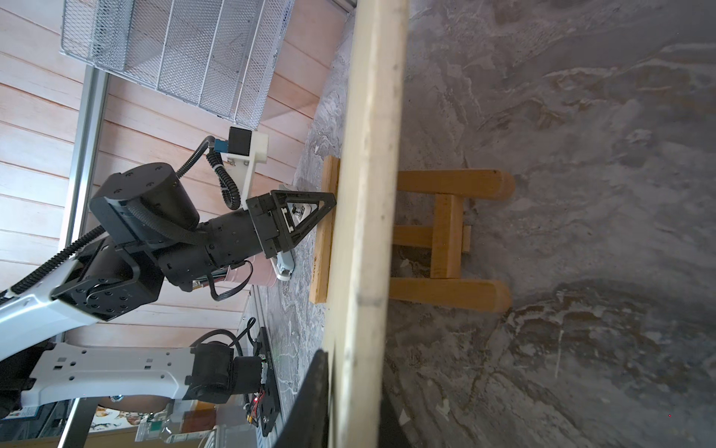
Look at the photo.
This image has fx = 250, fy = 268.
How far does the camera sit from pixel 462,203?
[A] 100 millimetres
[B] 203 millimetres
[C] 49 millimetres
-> [B]
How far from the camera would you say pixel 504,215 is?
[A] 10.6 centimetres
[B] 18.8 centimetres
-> [B]
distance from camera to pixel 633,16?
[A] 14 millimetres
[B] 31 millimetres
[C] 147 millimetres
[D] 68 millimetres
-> [C]
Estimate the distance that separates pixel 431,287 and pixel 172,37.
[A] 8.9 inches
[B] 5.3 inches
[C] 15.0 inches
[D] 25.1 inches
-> [D]
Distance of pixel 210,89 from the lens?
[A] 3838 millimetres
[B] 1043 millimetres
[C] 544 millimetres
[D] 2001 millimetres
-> [C]
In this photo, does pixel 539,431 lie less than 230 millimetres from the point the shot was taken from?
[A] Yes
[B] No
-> [A]
